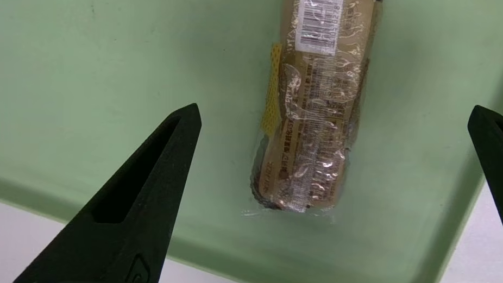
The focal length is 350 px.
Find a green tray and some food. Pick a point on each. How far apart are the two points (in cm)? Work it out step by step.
Green tray: pixel (61, 44), depth ≈ 19.6 cm
Food: pixel (313, 98), depth ≈ 15.4 cm
Gap in the image plane ≈ 14.4 cm
Depth gap = 19.6 - 15.4 = 4.2 cm
Distance = √(gap in the image plane² + depth gap²) = √(14.4² + 4.2²) = 15.0 cm
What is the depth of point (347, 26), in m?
0.15
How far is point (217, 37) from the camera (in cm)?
18.5
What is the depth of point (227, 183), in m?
0.20
